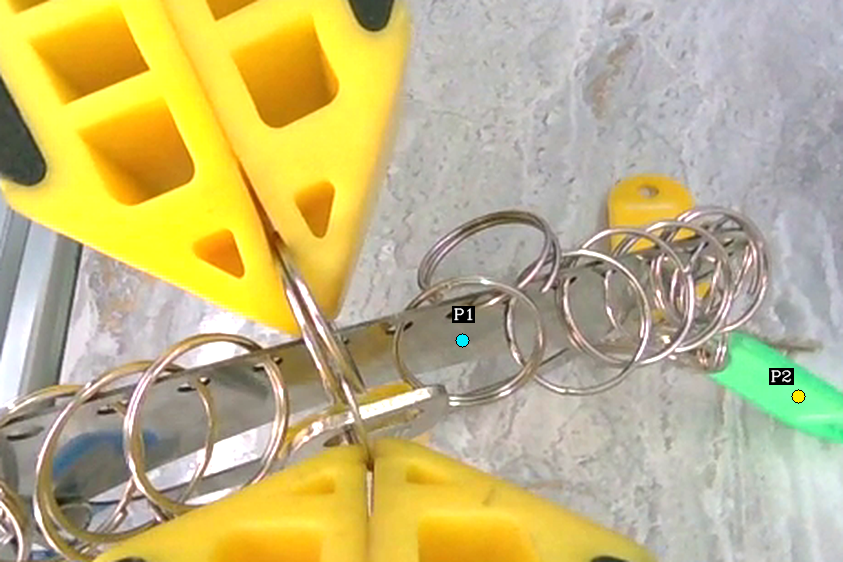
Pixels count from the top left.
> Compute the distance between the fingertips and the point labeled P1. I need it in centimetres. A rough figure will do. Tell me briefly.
Looks like 4 cm.
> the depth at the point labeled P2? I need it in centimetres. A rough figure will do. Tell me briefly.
I'd estimate 15 cm.
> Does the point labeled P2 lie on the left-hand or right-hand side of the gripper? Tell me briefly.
Hmm, right.
